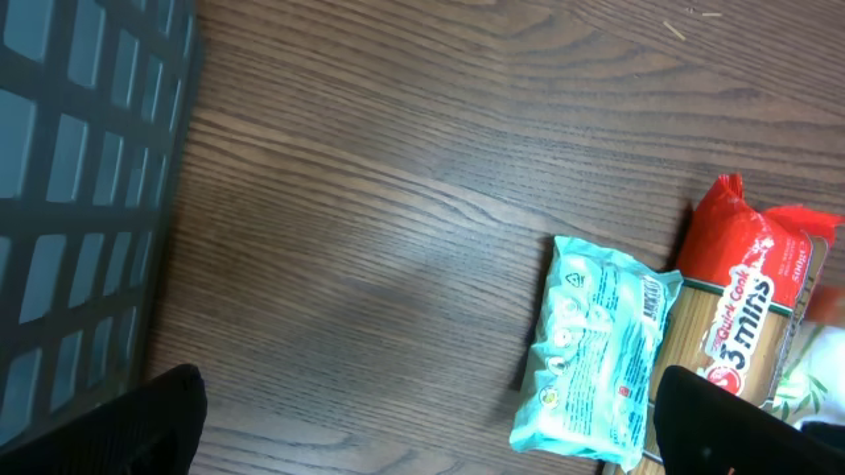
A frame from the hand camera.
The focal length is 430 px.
* **lateral gap from the gripper to the teal packet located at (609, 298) (inches):** right by 4.3
* **fingertip plane to the teal packet (inches):** 5.5
